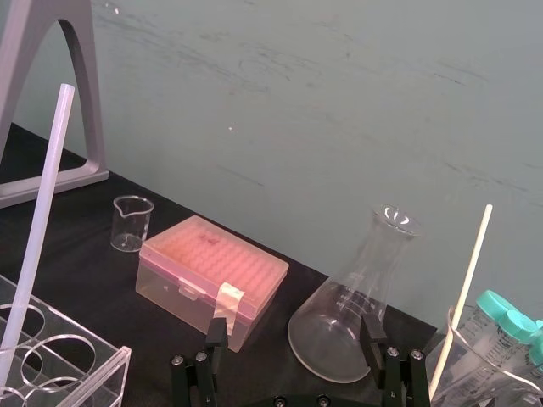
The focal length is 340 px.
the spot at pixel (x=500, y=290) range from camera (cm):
61.8
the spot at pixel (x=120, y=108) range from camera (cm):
76.8
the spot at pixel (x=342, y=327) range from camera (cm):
28.0
